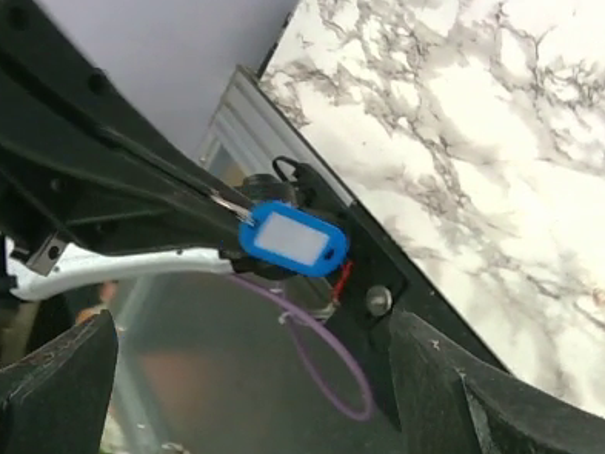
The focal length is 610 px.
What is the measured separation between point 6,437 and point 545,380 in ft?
1.503

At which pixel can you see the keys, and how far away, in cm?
(293, 240), 22.7 cm

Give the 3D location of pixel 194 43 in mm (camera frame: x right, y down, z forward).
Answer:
(-133, -225, 743)

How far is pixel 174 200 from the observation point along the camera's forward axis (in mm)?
211

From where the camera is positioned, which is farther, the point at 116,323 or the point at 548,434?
the point at 116,323

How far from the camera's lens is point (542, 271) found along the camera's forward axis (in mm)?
479

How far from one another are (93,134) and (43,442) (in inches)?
5.33

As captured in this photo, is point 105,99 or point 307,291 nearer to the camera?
point 105,99

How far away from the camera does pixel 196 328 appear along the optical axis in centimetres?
83.0

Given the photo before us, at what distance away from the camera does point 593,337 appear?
44.6 centimetres

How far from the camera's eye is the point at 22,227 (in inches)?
9.27

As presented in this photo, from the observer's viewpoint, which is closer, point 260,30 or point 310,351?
point 310,351

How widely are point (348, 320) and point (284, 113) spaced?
26.3 cm

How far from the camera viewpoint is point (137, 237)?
9.53 inches

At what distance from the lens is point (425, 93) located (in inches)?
22.56

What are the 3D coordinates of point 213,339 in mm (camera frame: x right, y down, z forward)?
(-119, 150, 799)

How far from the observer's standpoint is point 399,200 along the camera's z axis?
58.7 cm

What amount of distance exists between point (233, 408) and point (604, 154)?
518 mm
